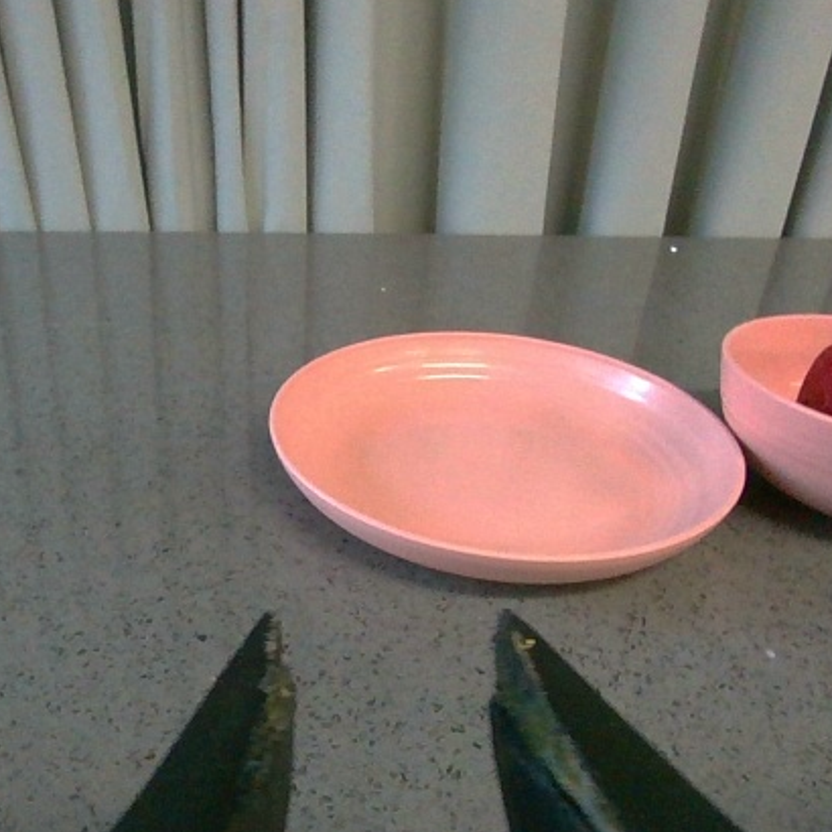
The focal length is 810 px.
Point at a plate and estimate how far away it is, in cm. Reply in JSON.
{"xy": [488, 455], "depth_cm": 36.8}
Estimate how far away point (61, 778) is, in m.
0.22
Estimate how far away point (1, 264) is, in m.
0.63
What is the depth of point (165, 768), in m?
0.07
